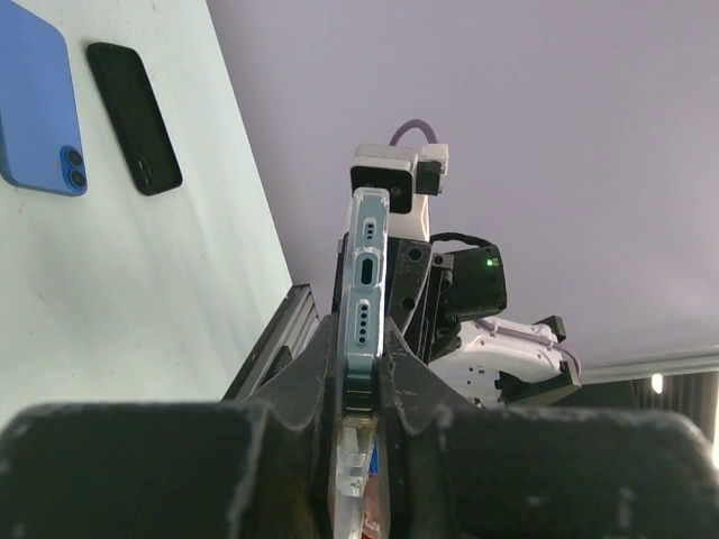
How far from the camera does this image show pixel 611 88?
0.744 m

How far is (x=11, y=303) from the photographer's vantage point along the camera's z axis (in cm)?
30.3

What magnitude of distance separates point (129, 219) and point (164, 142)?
4.52 inches

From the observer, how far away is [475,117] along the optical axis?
784 mm

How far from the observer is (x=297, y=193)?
87.3cm

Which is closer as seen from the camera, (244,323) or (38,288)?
(38,288)

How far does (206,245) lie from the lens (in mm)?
571

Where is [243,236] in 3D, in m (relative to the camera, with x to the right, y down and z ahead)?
(-0.188, -0.057, 0.688)

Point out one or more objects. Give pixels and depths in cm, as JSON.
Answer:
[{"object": "blue phone", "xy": [37, 107], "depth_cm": 34.1}, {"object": "black phone", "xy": [135, 118], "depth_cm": 45.5}]

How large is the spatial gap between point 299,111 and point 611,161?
57.8cm

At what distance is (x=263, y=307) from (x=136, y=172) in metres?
0.323

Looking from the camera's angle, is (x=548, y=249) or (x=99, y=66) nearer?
(x=99, y=66)

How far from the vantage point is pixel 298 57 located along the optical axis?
0.773 m

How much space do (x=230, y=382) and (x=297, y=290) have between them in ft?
1.211

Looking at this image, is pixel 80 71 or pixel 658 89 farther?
pixel 658 89

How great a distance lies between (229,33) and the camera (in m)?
0.767

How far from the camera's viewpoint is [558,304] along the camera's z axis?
914mm

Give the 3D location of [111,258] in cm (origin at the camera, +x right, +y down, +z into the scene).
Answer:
(-23.2, -1.3, 40.2)
